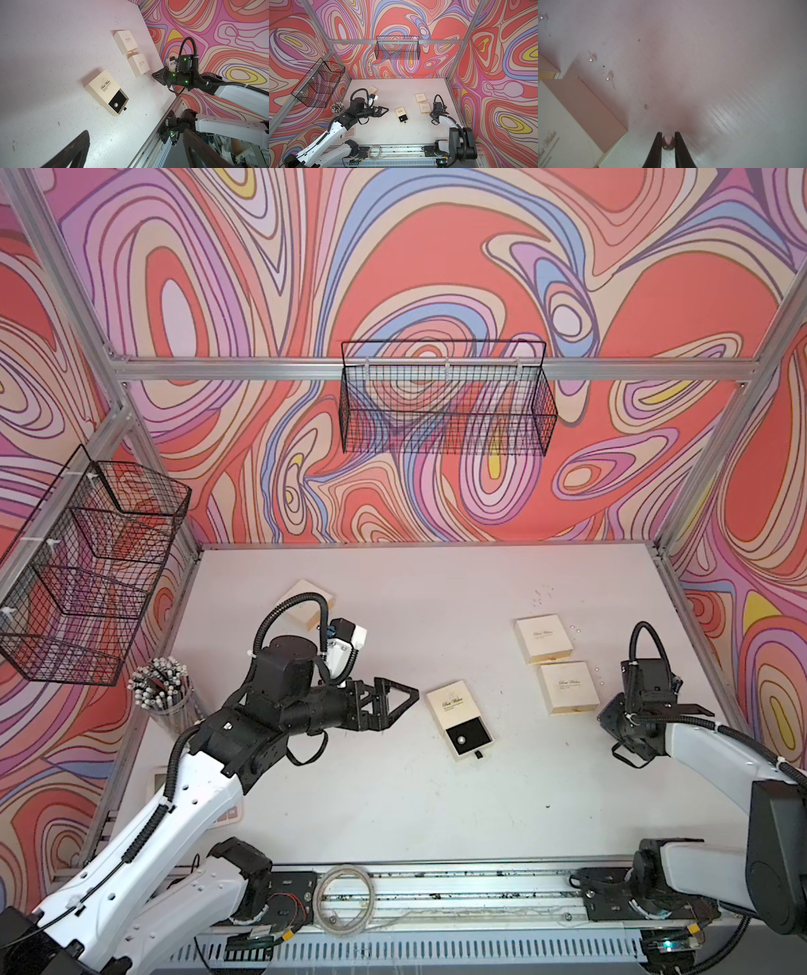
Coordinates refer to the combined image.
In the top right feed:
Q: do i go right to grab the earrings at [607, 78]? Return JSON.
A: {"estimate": false}
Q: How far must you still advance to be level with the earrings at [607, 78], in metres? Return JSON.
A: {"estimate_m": 0.042}
